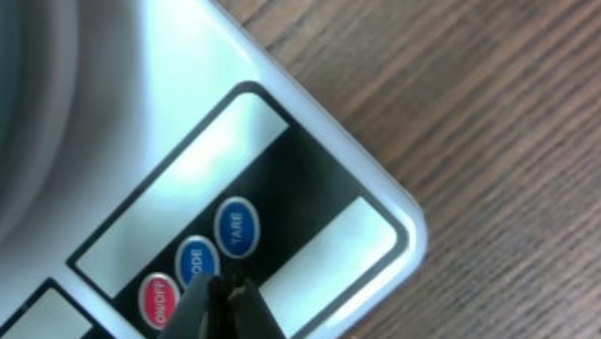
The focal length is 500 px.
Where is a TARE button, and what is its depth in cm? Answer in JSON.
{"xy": [235, 219], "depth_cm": 12.2}
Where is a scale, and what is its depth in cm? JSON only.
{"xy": [213, 177], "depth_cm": 12.1}
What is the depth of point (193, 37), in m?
0.119
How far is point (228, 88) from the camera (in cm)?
11.8
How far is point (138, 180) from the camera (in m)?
0.123
